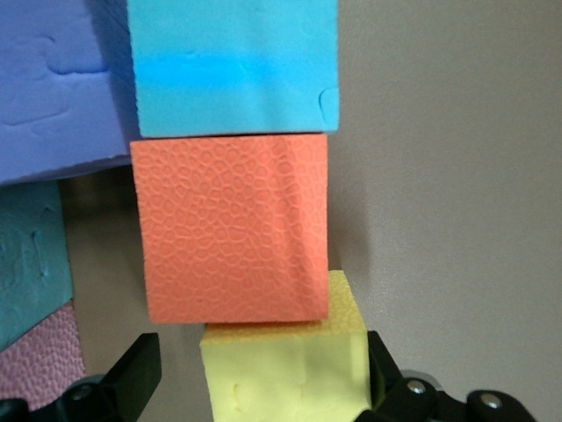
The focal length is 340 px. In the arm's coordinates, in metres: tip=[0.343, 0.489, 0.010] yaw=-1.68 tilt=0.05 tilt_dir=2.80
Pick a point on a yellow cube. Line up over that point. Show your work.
Yellow cube: at (285, 368)
Where the gripper would land: (260, 336)
Offset right in the picture ≈ 0.012 m
Offset up in the picture ≈ 0.014 m (as if seen from straight overhead; perspective puts the point's pixel below the landing spot)
Picture right, in the arm's axes = (cos(yaw), sin(yaw)) = (cos(-1.68), sin(-1.68)) = (-0.109, -0.994)
Picture up, in the arm's axes = (-sin(yaw), cos(yaw)) = (0.994, -0.109)
Move = offset right * picture right + offset up * picture up = 0.012 * (-0.109, -0.994) + 0.014 * (0.994, -0.109) = (0.013, -0.013) m
Target = tip + move = (0.343, 0.489) + (0.013, -0.013) = (0.356, 0.476) m
Distance to move = sqrt(0.013^2 + (-0.013)^2) = 0.018 m
Already lined up (within 0.02 m)? 0.018 < 0.02, so yes
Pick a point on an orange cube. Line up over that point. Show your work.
Orange cube: at (233, 233)
Where the gripper would land: (260, 336)
Offset right in the picture ≈ -0.004 m
Offset up in the picture ≈ 0.062 m
Picture right, in the arm's axes = (cos(yaw), sin(yaw)) = (cos(-1.68), sin(-1.68)) = (-0.109, -0.994)
Picture up, in the arm's axes = (-sin(yaw), cos(yaw)) = (0.994, -0.109)
Move = offset right * picture right + offset up * picture up = -0.004 * (-0.109, -0.994) + 0.062 * (0.994, -0.109) = (0.062, -0.003) m
Target = tip + move = (0.343, 0.489) + (0.062, -0.003) = (0.405, 0.486) m
Distance to move = sqrt(0.062^2 + (-0.003)^2) = 0.062 m
Already lined up (within 0.02 m)? 0.062 >= 0.02, so no
